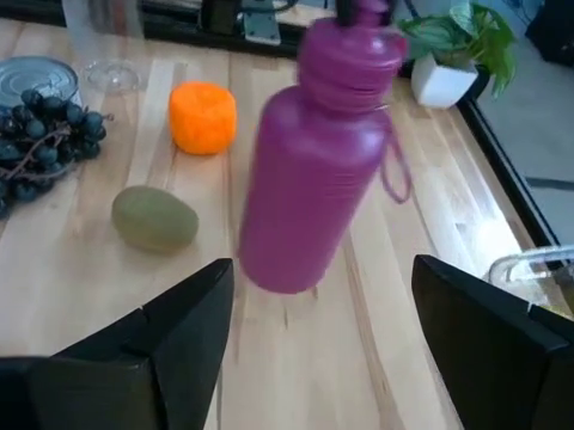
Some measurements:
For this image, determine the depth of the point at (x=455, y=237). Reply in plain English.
The depth is 425 millimeters.
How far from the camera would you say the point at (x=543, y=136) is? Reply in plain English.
Its depth is about 2229 millimeters.
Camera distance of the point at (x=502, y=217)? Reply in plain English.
It's about 461 millimeters away.
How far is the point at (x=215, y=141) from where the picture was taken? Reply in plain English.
Maybe 399 millimeters.
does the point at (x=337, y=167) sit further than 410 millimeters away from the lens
no
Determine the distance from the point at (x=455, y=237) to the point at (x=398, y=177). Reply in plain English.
approx 95 millimeters
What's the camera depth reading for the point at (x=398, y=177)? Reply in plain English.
Around 465 millimeters.
